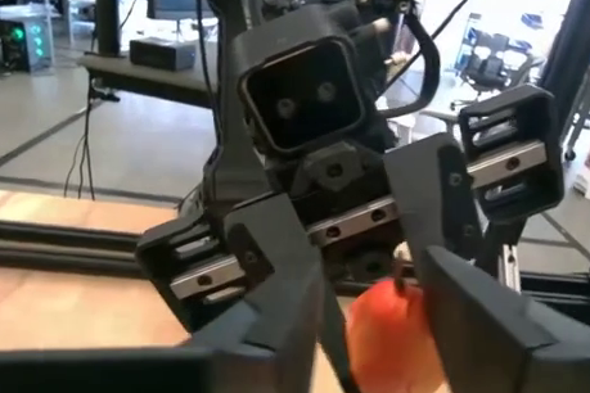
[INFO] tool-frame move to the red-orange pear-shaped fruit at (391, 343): 0.5 cm right, 1.6 cm down, 1.3 cm back.
